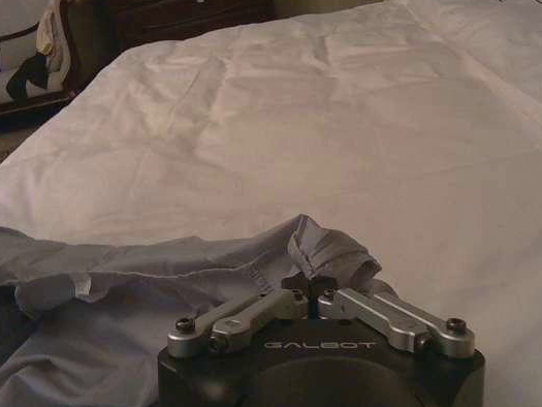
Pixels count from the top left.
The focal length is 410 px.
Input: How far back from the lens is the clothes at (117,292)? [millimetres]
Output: Looks like 345mm.
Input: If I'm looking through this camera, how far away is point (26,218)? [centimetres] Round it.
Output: Looks like 68cm.
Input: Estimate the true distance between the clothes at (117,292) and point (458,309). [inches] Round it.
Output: They're about 12in apart.
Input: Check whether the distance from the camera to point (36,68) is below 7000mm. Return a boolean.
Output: true
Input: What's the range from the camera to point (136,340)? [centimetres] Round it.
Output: 33cm or so.
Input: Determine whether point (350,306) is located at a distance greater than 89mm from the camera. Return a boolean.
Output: true
